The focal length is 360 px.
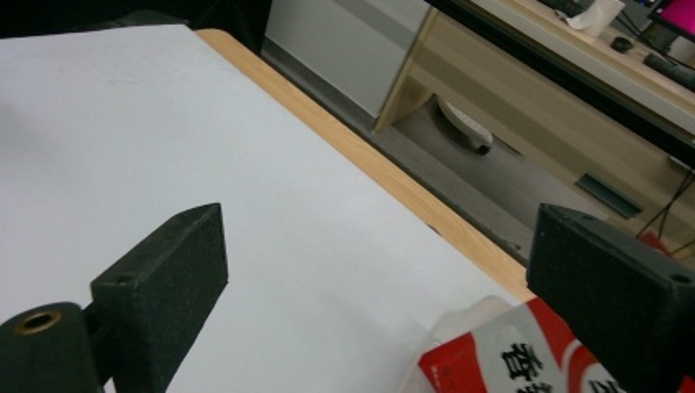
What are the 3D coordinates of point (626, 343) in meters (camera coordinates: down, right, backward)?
(0.029, 0.054, -0.069)

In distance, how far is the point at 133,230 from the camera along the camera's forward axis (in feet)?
1.09

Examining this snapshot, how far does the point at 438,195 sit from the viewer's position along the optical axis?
5.091ft

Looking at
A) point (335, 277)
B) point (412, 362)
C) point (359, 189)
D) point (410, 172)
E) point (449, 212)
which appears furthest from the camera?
point (410, 172)

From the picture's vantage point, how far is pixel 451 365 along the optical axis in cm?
29.1

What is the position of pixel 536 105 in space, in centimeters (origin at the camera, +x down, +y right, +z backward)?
(-32.7, 68.5, -127.8)

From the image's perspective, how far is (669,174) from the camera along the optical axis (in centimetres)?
113.0

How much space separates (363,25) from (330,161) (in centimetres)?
119.7

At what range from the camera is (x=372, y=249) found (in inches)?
16.43

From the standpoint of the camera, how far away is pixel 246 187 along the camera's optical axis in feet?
1.36

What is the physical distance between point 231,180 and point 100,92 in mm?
206

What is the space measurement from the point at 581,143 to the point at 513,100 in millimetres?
275

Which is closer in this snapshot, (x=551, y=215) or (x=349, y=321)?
(x=551, y=215)

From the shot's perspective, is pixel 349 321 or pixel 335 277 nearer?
pixel 349 321

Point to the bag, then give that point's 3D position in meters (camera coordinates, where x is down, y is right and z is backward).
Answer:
(507, 361), at (0.122, 0.118, -0.260)

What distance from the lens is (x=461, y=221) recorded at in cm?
53.8

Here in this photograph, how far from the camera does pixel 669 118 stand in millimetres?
1038

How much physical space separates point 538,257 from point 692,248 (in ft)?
5.09
